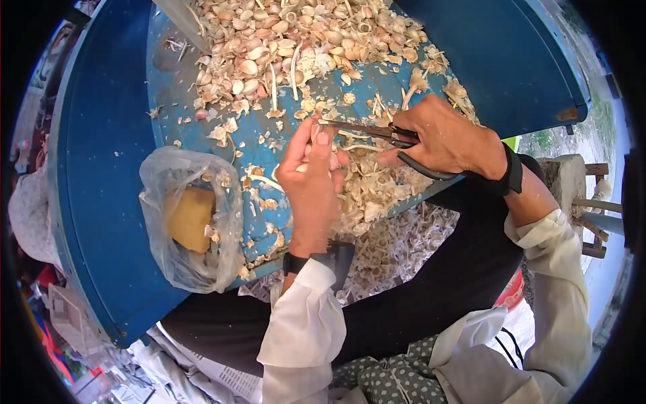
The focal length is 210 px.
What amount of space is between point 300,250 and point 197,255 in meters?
0.196

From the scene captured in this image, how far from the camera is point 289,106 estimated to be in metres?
0.308

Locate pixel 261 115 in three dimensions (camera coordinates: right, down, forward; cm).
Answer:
(-10.1, -14.2, 30.8)

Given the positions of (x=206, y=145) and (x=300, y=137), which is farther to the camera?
(x=206, y=145)

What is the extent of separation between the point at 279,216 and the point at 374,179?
0.506 ft

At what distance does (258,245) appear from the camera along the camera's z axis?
1.043 feet

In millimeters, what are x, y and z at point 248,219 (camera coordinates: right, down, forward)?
(-120, 28, 317)

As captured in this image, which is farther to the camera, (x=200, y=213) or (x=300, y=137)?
(x=200, y=213)

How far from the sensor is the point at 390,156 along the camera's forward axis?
0.220m

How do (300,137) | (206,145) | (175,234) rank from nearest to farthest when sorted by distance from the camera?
(300,137) → (175,234) → (206,145)

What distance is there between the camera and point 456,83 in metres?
0.284

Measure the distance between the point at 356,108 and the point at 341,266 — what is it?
241 mm

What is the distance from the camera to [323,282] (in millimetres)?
234

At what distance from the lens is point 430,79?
29.0cm

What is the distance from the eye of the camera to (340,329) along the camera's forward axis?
23.7 cm

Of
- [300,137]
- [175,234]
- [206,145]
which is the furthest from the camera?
[206,145]

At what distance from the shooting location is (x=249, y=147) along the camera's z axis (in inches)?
12.30

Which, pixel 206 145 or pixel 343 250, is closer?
pixel 343 250

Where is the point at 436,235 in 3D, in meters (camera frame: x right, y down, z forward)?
(0.357, 0.107, 0.579)

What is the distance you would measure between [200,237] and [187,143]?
179 millimetres

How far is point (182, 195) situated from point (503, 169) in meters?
0.434

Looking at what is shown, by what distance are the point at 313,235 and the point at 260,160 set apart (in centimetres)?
15.8

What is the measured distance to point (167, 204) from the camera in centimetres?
25.0
